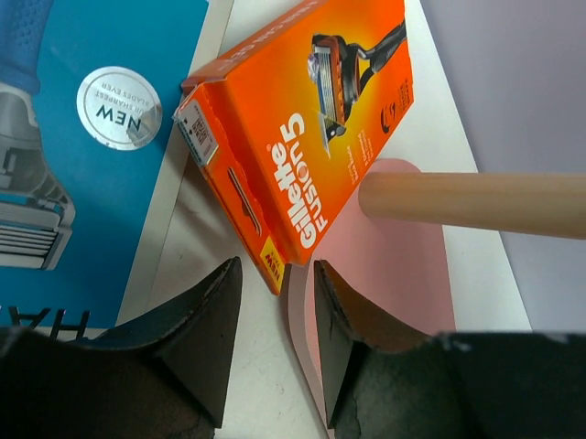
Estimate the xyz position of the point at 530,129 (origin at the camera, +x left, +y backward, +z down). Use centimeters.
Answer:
(-24.4, -36.2, -9.6)

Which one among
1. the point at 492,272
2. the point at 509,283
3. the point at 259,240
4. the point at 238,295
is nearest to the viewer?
the point at 238,295

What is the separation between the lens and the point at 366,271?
0.248m

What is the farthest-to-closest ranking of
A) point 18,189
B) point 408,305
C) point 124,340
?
1. point 408,305
2. point 18,189
3. point 124,340

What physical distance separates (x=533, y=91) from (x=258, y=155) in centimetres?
31.8

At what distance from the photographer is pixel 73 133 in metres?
0.117

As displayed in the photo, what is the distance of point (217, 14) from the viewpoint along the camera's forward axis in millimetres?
146

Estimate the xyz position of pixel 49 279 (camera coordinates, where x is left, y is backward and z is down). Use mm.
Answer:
(79, -116, 18)

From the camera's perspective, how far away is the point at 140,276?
0.137 meters

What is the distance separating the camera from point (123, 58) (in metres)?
0.124

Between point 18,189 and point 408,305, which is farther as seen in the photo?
point 408,305

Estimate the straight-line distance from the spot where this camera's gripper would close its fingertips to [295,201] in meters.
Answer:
0.034

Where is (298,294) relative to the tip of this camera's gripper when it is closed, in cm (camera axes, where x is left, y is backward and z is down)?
(-0.9, -6.6, 2.5)

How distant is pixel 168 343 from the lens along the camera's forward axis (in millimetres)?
64

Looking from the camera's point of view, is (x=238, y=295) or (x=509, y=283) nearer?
(x=238, y=295)

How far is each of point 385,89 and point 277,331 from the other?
6.71 inches

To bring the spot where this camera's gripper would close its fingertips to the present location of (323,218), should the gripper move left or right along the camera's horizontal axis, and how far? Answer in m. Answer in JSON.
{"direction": "right", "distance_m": 0.022}

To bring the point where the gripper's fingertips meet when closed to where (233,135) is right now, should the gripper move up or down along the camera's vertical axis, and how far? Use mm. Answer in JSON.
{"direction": "up", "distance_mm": 51}

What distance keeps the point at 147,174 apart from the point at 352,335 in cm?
10.0

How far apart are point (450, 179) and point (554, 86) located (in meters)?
0.218

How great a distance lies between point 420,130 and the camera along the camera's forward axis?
0.334 metres

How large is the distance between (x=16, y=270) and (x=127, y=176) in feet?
0.148

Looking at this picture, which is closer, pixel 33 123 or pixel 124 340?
pixel 124 340

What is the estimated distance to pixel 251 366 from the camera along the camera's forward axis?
0.734 feet

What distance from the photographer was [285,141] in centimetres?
15.7

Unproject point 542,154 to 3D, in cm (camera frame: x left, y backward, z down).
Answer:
(-26.6, -37.6, -7.3)
